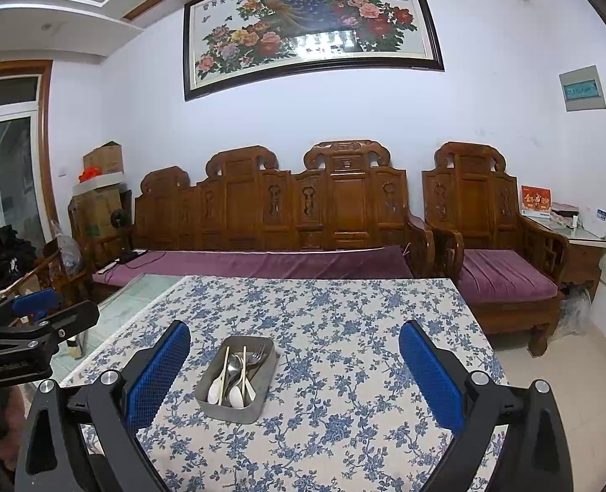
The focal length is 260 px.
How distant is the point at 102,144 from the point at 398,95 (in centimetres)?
266.2

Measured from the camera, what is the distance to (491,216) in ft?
4.226

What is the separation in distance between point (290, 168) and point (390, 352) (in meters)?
1.323

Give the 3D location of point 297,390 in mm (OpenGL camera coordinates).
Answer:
(-10, -293, -465)

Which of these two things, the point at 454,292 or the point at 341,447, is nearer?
the point at 341,447

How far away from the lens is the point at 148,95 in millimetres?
1612

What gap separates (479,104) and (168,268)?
2249 mm

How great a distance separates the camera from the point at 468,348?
0.497 metres

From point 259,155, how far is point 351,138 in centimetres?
59.3

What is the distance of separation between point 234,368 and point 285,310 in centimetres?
27.5

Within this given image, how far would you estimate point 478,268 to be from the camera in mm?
1033

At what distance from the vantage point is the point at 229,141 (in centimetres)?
162.7

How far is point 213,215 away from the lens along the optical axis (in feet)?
5.627

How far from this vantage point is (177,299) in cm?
85.1

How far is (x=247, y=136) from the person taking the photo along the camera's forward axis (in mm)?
1592

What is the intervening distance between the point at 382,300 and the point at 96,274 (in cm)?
183.8

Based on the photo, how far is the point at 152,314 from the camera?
754 millimetres

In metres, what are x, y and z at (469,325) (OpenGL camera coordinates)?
(0.462, -0.214, -0.579)

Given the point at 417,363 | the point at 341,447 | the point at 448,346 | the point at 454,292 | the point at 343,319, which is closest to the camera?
the point at 417,363

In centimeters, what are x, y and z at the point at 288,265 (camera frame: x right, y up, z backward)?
(-7.8, -10.1, -135.0)

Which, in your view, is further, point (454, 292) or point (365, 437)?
point (454, 292)

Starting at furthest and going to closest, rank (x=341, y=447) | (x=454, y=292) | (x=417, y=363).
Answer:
(x=454, y=292) > (x=341, y=447) > (x=417, y=363)

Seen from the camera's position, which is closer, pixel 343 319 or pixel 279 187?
pixel 343 319
